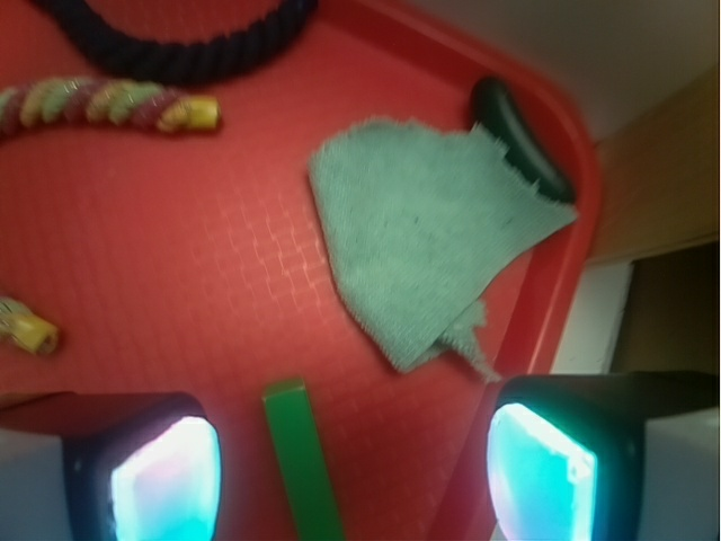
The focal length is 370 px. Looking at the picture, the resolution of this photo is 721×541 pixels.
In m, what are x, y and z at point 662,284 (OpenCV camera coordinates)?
(0.148, 0.004, 0.161)

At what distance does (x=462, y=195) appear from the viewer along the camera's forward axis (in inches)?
6.47

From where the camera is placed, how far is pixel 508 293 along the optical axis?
6.56 inches

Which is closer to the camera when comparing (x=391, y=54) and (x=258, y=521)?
(x=258, y=521)

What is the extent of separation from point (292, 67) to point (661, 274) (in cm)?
19.8

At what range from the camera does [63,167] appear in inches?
5.86

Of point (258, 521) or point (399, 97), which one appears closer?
point (258, 521)

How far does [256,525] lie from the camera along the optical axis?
5.56 inches

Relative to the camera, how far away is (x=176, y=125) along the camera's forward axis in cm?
15.2

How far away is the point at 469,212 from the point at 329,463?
0.122m

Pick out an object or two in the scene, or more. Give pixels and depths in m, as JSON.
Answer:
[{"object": "green block", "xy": [302, 462], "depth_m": 0.119}]

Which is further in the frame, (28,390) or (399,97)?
(399,97)

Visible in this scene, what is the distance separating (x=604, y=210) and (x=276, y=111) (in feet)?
0.518

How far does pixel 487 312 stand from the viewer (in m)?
0.164

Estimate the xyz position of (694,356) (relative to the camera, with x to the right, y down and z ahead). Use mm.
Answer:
(144, 33, 137)

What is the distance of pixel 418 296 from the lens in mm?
149

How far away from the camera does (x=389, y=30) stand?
0.170 metres

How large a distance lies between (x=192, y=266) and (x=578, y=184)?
172 millimetres
